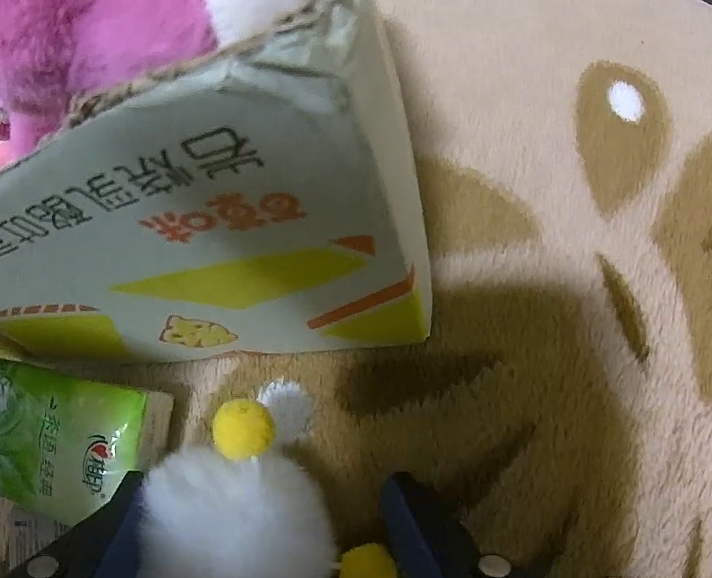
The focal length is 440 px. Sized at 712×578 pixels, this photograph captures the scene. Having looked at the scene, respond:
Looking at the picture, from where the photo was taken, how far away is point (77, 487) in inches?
4.17

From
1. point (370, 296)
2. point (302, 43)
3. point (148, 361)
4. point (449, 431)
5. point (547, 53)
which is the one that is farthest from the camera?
point (547, 53)

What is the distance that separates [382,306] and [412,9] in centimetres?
20.2

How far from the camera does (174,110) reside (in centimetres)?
4.3

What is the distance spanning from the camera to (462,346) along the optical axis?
129 millimetres

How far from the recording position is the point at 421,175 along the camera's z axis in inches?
6.24

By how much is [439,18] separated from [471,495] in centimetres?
22.5

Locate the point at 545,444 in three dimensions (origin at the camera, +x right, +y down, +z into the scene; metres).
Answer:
(0.056, 0.041, 0.112)

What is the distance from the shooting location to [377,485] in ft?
0.387

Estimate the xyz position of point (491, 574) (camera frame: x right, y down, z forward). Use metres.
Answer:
(0.028, 0.051, 0.068)

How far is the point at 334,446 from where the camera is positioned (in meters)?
0.125

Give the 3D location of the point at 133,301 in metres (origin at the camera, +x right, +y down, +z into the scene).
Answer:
(-0.050, 0.002, 0.091)

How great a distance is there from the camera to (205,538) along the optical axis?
0.087 metres

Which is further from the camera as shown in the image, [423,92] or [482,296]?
[423,92]

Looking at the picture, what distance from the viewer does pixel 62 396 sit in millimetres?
116

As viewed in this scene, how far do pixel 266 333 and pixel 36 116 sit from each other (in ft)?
0.266

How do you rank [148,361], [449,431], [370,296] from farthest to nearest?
1. [148,361]
2. [449,431]
3. [370,296]

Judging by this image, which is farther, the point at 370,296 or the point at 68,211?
the point at 370,296

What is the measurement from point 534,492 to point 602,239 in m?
0.083

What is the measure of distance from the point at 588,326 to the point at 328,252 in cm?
9.1

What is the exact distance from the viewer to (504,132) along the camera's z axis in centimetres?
16.0

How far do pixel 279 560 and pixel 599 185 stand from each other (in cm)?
15.8

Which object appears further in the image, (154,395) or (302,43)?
(154,395)
